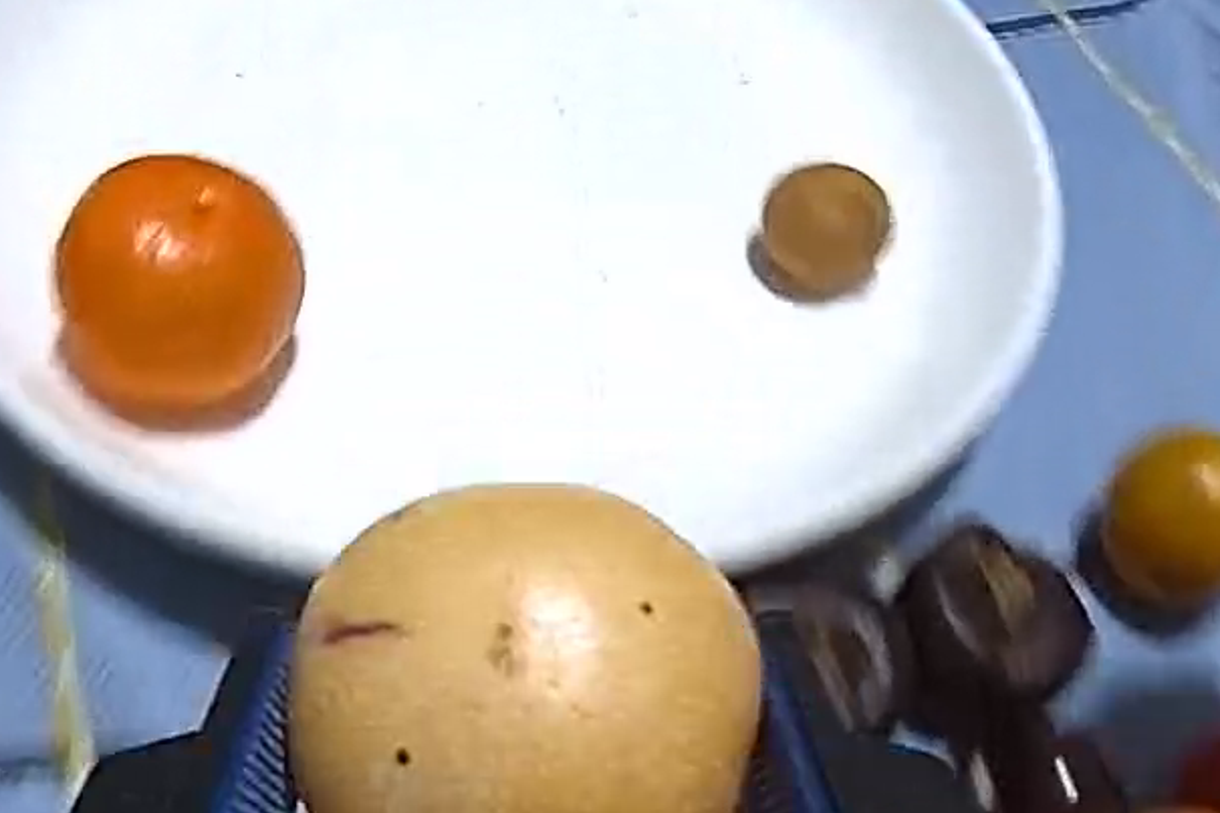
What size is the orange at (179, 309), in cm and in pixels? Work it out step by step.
Real size ≈ 4.8 cm
Edge pixels: (179, 156), (179, 422)
Size in pixels = 422 − 156 = 266 px
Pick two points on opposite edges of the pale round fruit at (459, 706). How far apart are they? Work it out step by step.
Real size ≈ 4.0 cm
Edge pixels: (291, 706), (759, 706)
Size in pixels = 759 − 291 = 468 px
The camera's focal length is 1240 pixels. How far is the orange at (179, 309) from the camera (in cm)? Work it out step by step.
Depth = focal length × real size / size in pixels = 1240 × 4.8 / 266 = 22.4 cm
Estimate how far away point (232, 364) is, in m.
0.220
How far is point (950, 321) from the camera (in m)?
0.249
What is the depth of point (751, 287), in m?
0.271
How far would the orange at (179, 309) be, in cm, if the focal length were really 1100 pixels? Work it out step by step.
Depth = focal length × real size / size in pixels = 1100 × 4.8 / 266 = 19.8 cm
